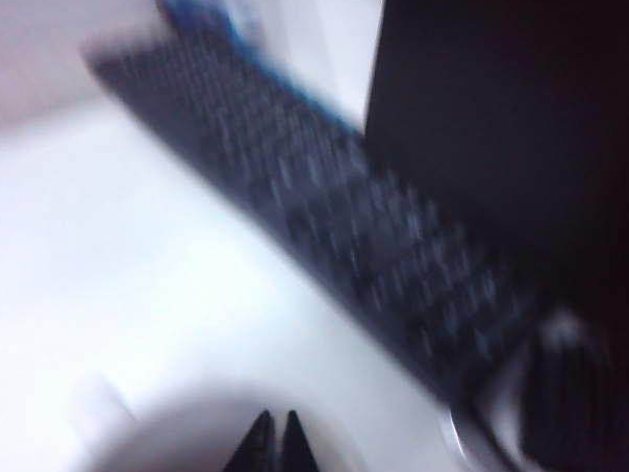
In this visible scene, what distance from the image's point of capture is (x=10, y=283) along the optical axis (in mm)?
305

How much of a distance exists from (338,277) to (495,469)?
132mm

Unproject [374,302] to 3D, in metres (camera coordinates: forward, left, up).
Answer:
(0.281, -0.036, -0.040)

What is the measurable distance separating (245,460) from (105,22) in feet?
2.21

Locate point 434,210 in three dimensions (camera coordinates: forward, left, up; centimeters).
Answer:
(33.8, -8.6, 1.8)

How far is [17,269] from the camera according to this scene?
31.2 cm

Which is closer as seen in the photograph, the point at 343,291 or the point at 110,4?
the point at 343,291

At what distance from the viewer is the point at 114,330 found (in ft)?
0.94

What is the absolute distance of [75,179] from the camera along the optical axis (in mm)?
371

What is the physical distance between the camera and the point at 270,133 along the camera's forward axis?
0.39m

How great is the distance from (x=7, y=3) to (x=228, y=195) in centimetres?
40.7

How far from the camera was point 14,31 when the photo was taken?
555mm

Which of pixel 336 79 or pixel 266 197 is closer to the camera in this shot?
pixel 266 197

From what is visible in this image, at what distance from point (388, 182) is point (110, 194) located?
0.21 metres

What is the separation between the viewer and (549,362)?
256mm

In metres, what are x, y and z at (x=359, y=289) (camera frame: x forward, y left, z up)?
(0.289, -0.028, -0.033)

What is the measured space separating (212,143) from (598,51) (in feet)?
0.92

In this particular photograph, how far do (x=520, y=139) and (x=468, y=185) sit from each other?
1.55 inches

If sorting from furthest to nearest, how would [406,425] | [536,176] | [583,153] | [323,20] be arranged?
[323,20] → [406,425] → [536,176] → [583,153]

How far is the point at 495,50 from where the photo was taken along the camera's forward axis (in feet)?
0.62

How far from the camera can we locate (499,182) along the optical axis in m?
0.21

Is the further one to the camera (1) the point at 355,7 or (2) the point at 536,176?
(1) the point at 355,7

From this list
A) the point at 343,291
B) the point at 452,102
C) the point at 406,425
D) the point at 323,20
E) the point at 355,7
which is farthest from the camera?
the point at 323,20
